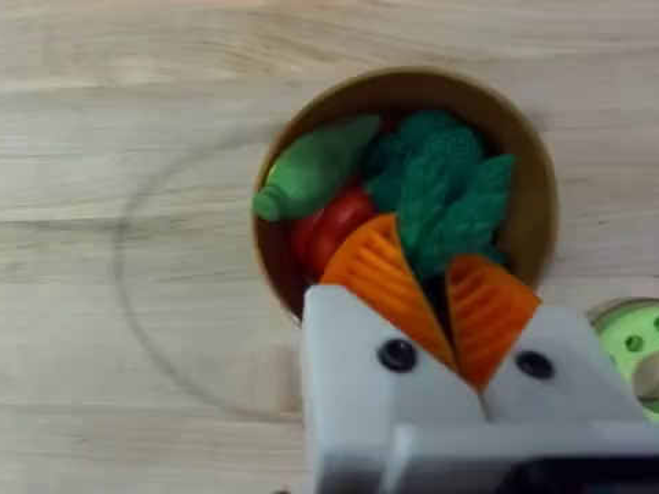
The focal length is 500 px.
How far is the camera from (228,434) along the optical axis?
13.47 inches

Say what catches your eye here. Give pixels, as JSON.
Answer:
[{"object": "dark green leafy vegetable", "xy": [444, 191]}]

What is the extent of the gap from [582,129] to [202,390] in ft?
1.04

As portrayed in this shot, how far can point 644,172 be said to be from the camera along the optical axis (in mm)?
349

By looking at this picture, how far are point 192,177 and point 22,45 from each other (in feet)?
0.61

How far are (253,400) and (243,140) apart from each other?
18.7cm

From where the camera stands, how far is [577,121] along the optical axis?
0.36 m

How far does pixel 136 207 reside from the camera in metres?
0.36

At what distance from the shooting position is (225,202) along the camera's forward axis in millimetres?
362

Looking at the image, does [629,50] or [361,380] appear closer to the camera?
[361,380]

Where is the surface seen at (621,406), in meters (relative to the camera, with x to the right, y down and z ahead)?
(0.063, 0.035, 0.114)

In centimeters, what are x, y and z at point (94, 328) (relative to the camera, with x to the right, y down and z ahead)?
(-17.4, 6.0, 35.6)

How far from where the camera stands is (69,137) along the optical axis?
0.38 meters

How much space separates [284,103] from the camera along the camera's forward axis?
0.37 meters

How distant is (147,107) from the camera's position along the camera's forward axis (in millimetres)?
375

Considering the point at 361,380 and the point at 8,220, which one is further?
the point at 8,220

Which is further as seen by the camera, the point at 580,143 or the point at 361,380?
the point at 580,143

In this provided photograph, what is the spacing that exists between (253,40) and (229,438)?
0.29 meters
